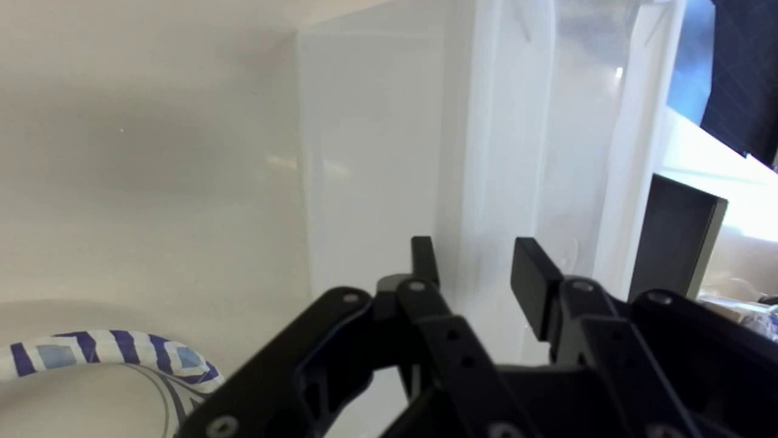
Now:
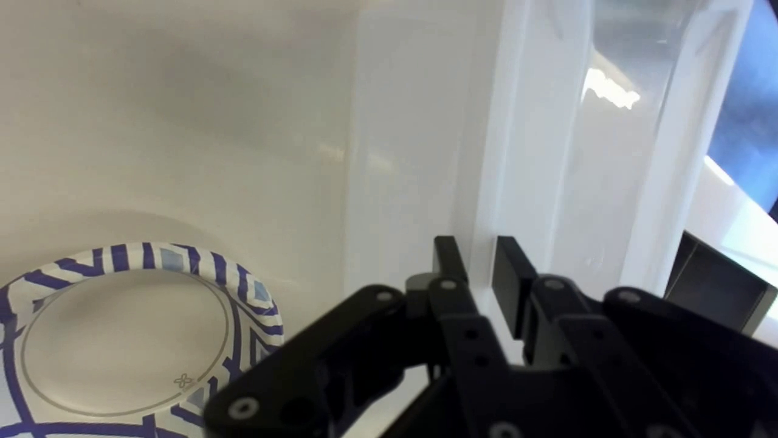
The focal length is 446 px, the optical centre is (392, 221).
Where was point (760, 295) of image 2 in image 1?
[712, 208]
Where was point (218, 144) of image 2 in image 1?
[90, 198]
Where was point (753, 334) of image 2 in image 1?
[713, 247]
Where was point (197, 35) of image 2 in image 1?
[18, 72]
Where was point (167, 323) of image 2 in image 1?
[88, 420]
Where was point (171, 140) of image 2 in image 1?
[24, 208]
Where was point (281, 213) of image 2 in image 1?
[195, 257]
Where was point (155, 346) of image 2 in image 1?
out of view
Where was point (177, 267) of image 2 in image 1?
[68, 362]
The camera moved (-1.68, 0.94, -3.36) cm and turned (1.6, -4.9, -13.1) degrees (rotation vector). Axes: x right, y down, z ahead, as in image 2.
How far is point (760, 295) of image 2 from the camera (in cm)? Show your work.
Same point in image 1: (712, 208)
Lens distortion: small
Without the rotation = (712, 208) rotated by (-1.6, 4.9, 13.1) degrees = (767, 302)
Shift in x = 767 - 760 = 7 px, too small to triangulate
Estimated depth ≈ 85.5 cm
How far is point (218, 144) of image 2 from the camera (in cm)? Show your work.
Same point in image 1: (90, 198)
Lens distortion: small
Without the rotation = (90, 198) rotated by (-1.6, 4.9, 13.1) degrees = (154, 151)
Shift in x = 154 - 218 = -64 px
Pixels from centre = 154 - 392 = -238 px
Depth = (focal length × move right - pixels from centre × move ahead) / shift = (446 × (-1.68) - (-238) × (-3.36)) / (-64) = (-749.28 - 799.68) / (-64) = -1548.96 / (-64) = 24.2 cm
